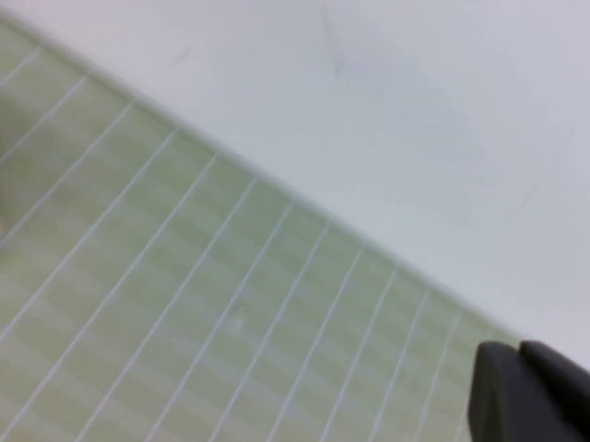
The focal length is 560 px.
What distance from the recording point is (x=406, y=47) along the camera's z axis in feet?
1.42

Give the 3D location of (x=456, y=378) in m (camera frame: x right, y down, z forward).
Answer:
(0.189, 0.169, 0.649)

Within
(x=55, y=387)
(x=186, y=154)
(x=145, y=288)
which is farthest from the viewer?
(x=186, y=154)

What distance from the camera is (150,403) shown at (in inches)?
19.40

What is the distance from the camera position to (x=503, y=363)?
0.10m

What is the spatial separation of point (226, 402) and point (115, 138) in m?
0.28

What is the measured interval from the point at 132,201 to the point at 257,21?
8.27 inches

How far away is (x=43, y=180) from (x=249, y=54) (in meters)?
0.22

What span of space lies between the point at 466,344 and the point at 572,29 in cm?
40.3

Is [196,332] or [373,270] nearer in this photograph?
[196,332]

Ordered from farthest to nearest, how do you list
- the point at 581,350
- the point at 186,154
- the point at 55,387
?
the point at 581,350
the point at 186,154
the point at 55,387

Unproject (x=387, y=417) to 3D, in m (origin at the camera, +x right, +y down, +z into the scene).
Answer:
(0.099, 0.195, 0.592)

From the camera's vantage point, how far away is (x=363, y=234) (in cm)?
65.7

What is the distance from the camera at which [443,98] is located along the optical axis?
456mm

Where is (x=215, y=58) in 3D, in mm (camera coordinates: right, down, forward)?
(-72, -162, 520)

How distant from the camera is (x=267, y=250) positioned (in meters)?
0.60

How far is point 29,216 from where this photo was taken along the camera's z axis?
0.50m

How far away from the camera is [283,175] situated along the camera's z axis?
2.050 feet

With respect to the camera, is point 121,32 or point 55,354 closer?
point 55,354

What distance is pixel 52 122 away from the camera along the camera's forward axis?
541 millimetres

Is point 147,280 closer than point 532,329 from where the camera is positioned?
Yes

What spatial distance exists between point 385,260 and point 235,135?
23.0 cm

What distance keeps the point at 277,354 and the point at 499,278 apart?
10.37 inches
